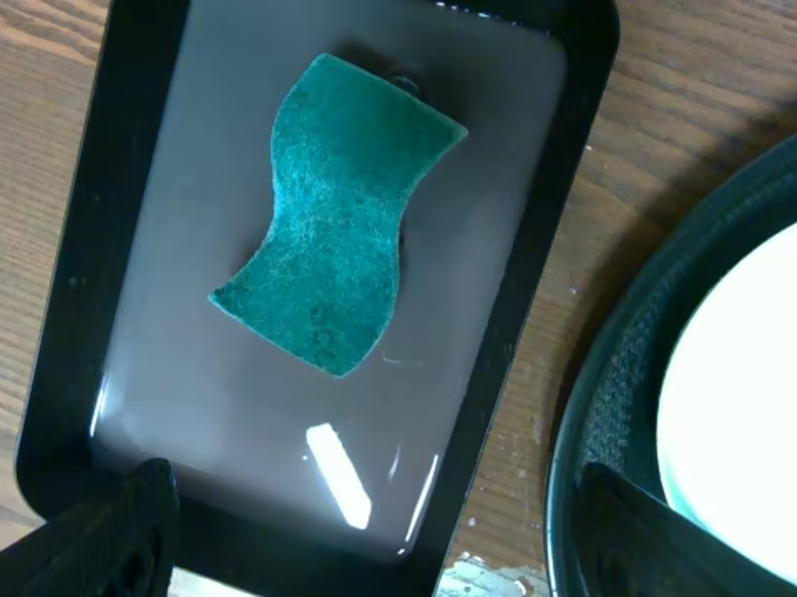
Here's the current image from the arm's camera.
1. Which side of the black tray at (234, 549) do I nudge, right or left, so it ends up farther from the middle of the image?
right
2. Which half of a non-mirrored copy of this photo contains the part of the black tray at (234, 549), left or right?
left
